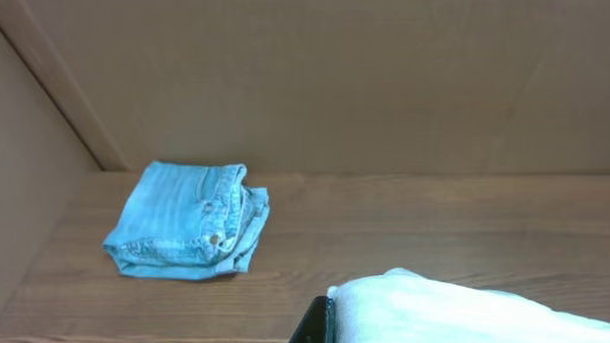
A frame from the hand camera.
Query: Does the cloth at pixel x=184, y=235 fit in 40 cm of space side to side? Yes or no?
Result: Yes
